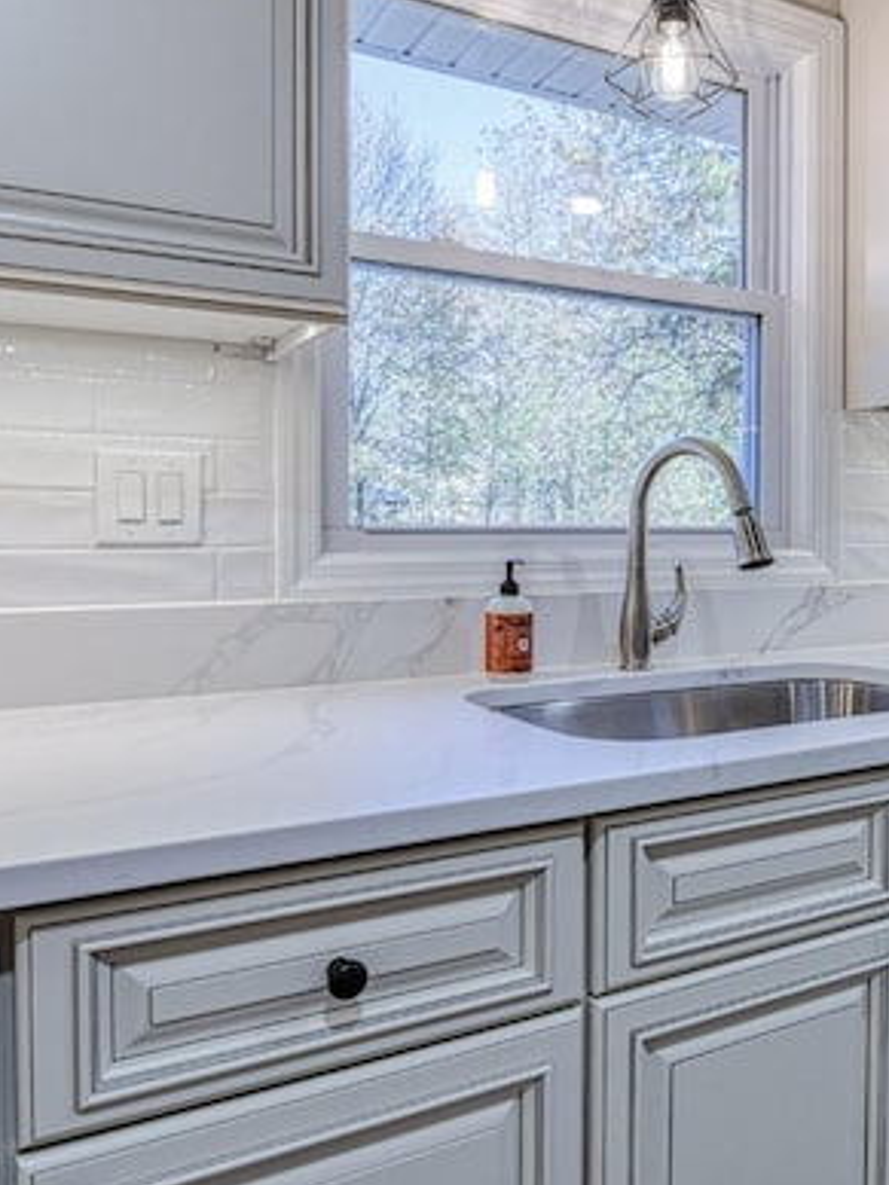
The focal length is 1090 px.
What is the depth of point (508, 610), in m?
1.695
